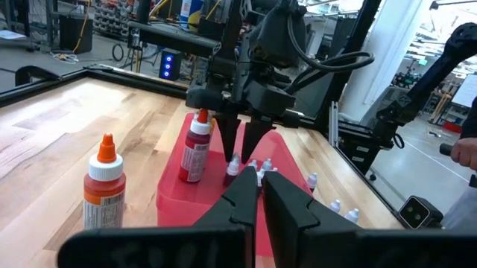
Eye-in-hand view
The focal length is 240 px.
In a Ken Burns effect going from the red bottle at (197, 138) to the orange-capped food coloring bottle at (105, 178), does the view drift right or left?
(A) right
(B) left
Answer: B
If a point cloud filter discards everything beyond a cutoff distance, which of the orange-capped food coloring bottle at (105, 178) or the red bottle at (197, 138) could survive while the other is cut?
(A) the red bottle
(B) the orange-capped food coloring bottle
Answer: B
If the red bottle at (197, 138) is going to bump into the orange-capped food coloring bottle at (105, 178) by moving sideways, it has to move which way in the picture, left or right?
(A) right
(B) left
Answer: B
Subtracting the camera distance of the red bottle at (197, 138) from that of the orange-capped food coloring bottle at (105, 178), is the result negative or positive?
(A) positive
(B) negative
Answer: B
